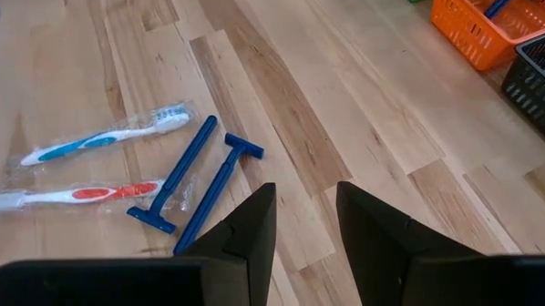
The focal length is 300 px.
The side of the gripper that the orange bin at (484, 37) is on is the right.
Laterally, the toothbrush at (172, 116) lies away from the gripper tips by 0.120 m to the left.
Before approaching the black slotted plastic bin at (535, 86), the arm must first move 0.210 m to the right and 0.012 m up.
